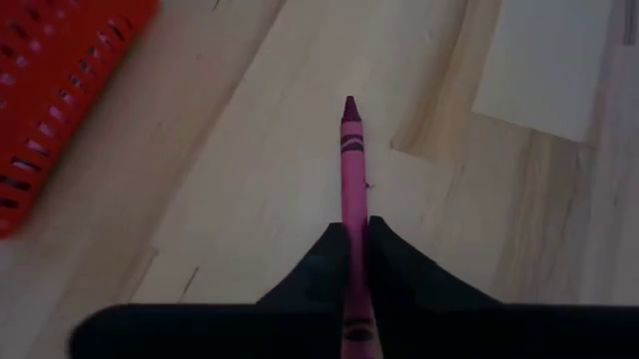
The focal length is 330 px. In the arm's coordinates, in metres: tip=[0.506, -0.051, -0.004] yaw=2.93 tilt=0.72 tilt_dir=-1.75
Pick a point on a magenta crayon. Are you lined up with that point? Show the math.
Magenta crayon: at (348, 164)
Going straight down, the gripper lands at: (355, 236)
Offset right in the image ≈ -0.002 m
Offset up in the image ≈ 0.020 m
Image right, in the arm's axes = (cos(yaw), sin(yaw)) = (cos(2.93), sin(2.93)) = (-0.978, 0.210)
Image up, in the arm's axes = (-sin(yaw), cos(yaw)) = (-0.210, -0.978)
Move = offset right × image right + offset up × image up = -0.002 × (-0.978, 0.210) + 0.020 × (-0.210, -0.978) = (-0.002, -0.020) m
Goal = tip + move = (0.506, -0.051) + (-0.002, -0.020) = (0.504, -0.071) m
Length of the move = √((-0.002)² + (-0.020)²) = 0.02010 m
Lined up (within 0.02 m)? 0.02010 ≥ 0.02, so no
